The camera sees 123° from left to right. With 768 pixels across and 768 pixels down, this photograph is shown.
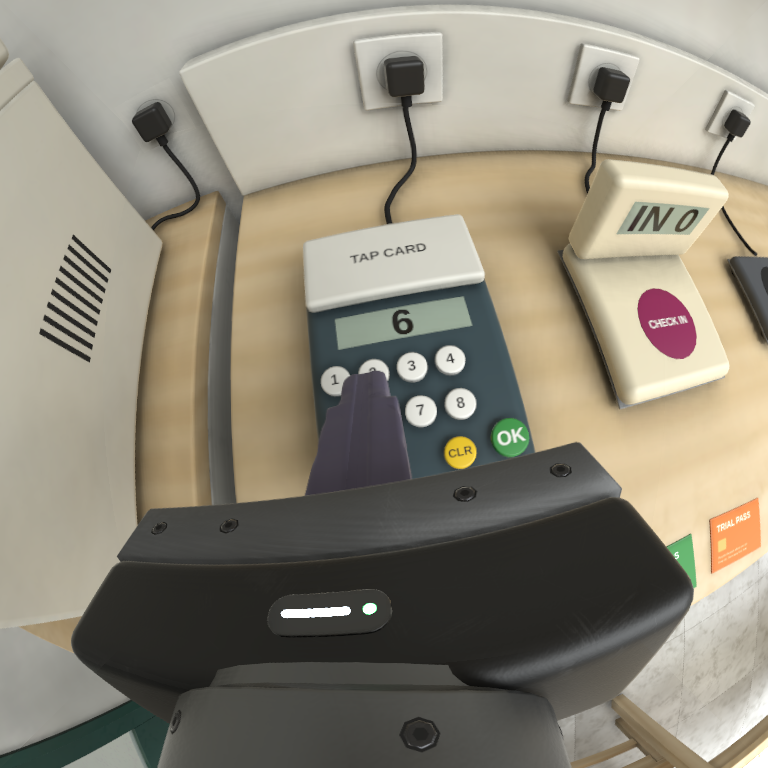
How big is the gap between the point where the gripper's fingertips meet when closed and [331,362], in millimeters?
81

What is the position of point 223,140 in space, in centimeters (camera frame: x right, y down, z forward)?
(-17.5, -26.5, 29.9)

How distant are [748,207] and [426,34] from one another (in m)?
0.596

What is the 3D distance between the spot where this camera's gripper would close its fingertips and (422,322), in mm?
97

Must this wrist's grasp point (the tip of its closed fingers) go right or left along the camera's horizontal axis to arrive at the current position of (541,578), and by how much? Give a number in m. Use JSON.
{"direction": "right", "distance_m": 0.031}

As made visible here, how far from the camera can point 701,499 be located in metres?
0.221

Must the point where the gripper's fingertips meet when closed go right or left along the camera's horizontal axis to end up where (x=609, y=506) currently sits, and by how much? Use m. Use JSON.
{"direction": "right", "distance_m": 0.048}

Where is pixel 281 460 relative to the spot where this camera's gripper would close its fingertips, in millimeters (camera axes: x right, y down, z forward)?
(-74, 56, 88)

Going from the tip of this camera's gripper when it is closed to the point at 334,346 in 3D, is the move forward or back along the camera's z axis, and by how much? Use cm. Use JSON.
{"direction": "forward", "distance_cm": 7.6}

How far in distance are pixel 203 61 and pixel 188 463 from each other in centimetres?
37.9

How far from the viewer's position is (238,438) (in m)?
0.283

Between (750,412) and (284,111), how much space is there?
586 millimetres

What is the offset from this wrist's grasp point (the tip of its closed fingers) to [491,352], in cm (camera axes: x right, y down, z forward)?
(8.5, -2.8, 6.2)

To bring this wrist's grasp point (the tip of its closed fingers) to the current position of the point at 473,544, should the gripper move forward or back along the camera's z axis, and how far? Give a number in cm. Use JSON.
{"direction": "back", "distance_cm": 13.2}

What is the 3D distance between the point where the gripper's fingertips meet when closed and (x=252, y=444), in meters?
0.146

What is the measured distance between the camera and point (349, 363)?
25.6 cm

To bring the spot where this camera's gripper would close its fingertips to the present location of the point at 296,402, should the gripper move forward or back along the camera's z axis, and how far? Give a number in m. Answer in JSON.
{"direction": "forward", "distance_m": 0.103}

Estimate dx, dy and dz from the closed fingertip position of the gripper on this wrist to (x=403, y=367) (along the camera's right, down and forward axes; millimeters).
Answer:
(21, -16, 59)

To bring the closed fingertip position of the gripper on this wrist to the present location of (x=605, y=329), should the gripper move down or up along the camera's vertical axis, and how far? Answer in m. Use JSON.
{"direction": "up", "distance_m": 0.051}

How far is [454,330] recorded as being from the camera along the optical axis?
256mm
